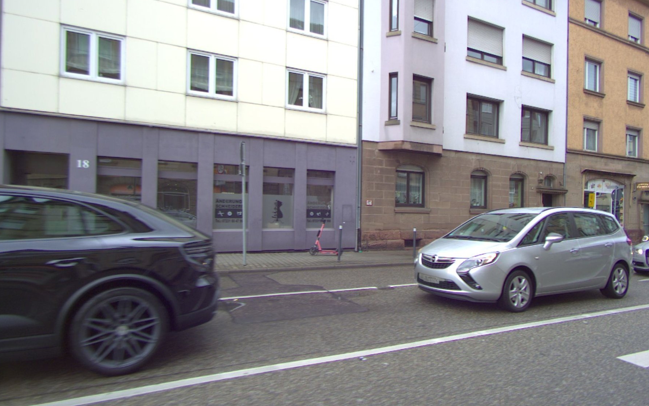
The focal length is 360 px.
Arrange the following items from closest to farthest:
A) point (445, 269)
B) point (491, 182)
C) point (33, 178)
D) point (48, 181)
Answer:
point (445, 269) < point (33, 178) < point (48, 181) < point (491, 182)

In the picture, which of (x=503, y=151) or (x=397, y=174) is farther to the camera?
(x=503, y=151)

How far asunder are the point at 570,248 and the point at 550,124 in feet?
49.4

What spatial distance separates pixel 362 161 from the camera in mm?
13615

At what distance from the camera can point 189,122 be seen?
11.0m

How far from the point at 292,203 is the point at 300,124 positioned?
269 centimetres

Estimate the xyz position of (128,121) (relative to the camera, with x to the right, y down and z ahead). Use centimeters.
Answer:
(-563, -225, 1035)

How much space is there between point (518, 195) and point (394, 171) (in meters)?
7.31

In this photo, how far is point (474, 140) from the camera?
52.8 ft

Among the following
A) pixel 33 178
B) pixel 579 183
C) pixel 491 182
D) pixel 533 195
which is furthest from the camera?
pixel 579 183

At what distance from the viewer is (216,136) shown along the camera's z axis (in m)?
11.4

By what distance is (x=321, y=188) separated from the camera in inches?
625

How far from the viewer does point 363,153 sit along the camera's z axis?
13.6m

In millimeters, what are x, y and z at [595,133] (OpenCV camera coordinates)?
(15325, -3772, 20257)

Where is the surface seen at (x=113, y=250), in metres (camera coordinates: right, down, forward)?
(-1.87, 0.40, 3.18)

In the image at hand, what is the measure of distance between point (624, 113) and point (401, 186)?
16.4 metres

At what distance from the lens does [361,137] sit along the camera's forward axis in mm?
13626

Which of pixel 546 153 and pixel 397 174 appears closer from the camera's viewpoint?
pixel 397 174

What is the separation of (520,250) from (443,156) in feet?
34.0

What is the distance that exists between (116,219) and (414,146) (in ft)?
39.5

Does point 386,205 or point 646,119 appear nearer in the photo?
point 386,205

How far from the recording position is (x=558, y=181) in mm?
18587

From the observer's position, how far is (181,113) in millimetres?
10962
